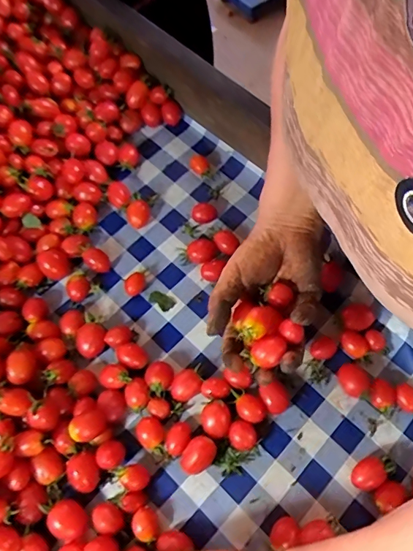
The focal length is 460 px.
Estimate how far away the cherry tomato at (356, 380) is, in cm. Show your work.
Edge pixels: (353, 363), (353, 397)
Real span ≈ 3.3 cm
Apparent span = 397 - 363 = 34 px
Depth = focal length · real span / apparent span = 460 · 3.3 / 34 = 44.6 cm
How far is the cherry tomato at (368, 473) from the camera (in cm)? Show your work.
Edge pixels: (350, 474), (387, 474)
Real span ≈ 3.3 cm
Apparent span = 387 - 350 = 37 px
Depth = focal length · real span / apparent span = 460 · 3.3 / 37 = 41.0 cm
